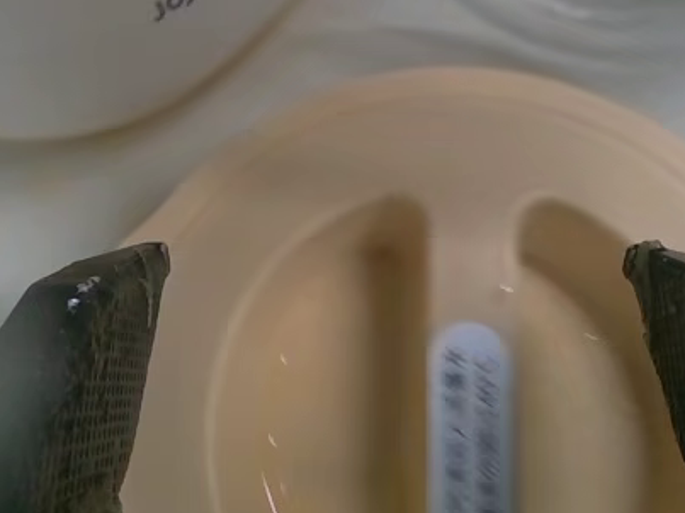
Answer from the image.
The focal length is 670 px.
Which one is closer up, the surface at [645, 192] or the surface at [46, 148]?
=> The surface at [645, 192]
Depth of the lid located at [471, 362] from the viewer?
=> Roughly 109 millimeters
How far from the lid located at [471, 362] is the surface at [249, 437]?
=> Roughly 39 millimeters
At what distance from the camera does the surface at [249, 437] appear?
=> Roughly 115 millimeters
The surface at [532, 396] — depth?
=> Roughly 115 millimeters
